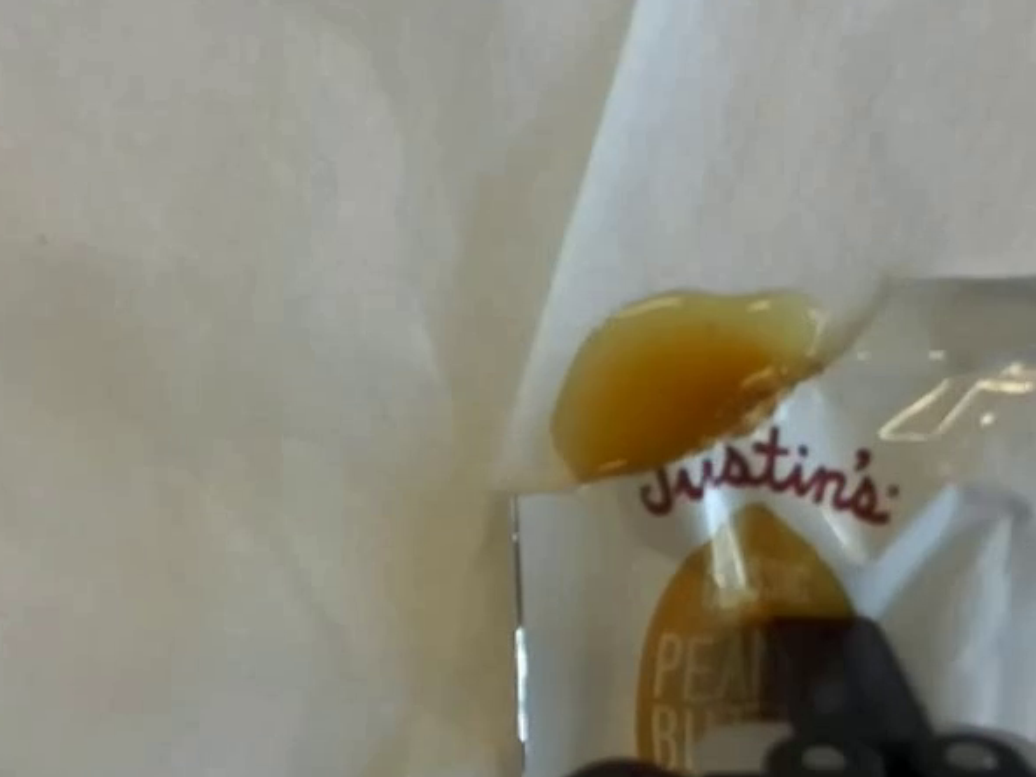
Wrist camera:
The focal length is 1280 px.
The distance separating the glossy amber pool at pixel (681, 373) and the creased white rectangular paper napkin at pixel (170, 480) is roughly 70 millimeters.
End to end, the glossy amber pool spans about 37 millimeters.
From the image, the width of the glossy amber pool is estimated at 20 millimeters.
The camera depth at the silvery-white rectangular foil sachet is 158 millimeters.
